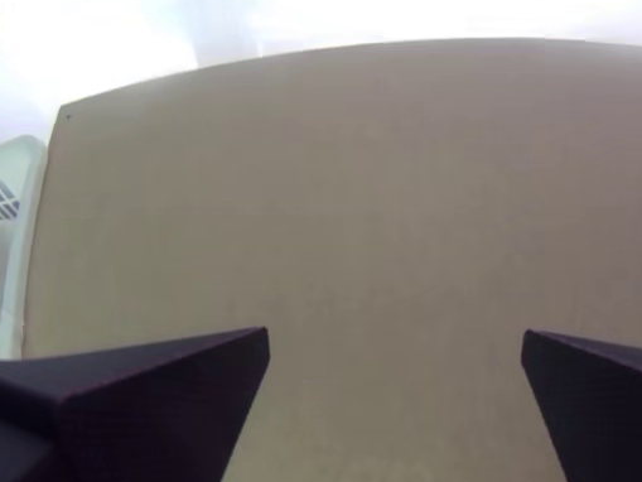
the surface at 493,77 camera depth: 441 millimeters.
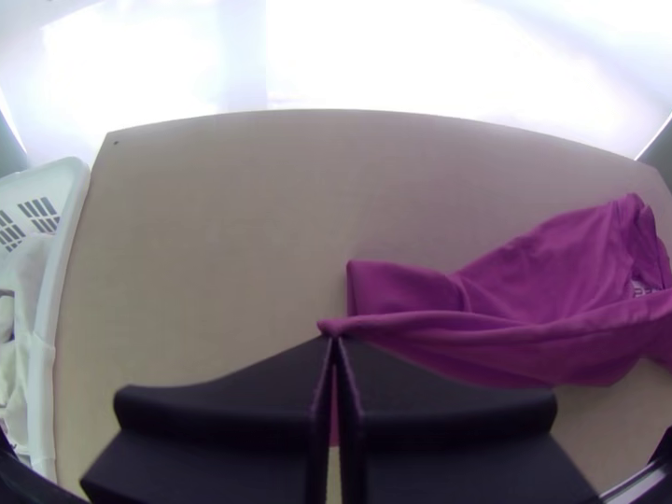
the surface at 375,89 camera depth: 582 millimeters.
